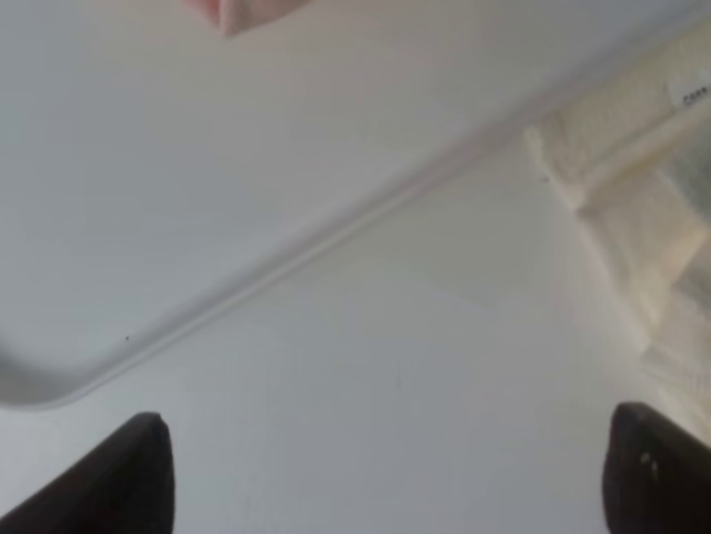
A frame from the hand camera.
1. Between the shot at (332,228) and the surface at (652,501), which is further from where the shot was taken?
The shot at (332,228).
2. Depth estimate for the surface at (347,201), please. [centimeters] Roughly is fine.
About 20 cm.
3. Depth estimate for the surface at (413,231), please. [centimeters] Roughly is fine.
About 21 cm.
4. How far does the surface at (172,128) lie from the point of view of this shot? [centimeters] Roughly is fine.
About 20 cm.
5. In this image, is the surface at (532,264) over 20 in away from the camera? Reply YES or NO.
NO.
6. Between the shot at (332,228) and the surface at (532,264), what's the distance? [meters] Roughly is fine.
About 0.06 m.
